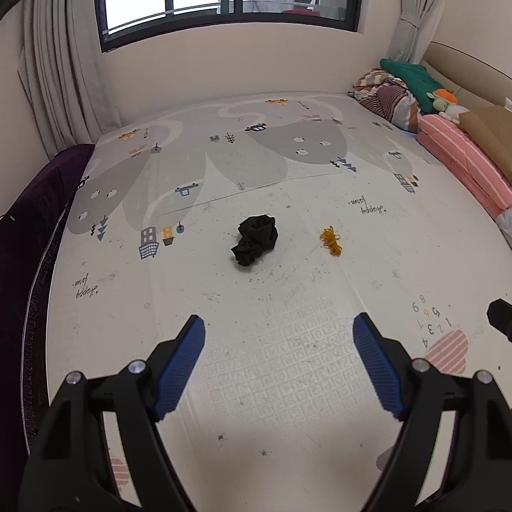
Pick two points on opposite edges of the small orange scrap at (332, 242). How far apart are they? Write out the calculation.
True size ≈ 6.7 cm
Edge pixels: (323, 230), (341, 253)
Apparent size = sqrt((341 - 323)^2 + (253 - 230)^2) = 29 px
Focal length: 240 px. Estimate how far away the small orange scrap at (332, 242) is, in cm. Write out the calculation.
Distance = focal length * true size / apparent size = 240 * 6.7 / 29 = 55.4 cm
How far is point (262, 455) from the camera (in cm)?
30.7
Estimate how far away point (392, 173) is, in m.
0.749
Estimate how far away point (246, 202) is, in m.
0.626
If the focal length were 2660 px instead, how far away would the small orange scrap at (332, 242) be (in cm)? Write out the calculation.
Distance = focal length * true size / apparent size = 2660 * 6.7 / 29 = 614.6 cm
